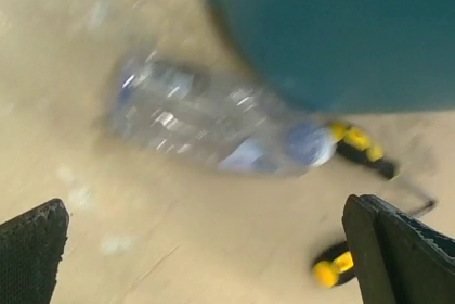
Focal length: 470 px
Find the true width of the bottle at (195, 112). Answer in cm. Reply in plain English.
The physical width of the bottle at (195, 112) comes out to 6.4 centimeters.
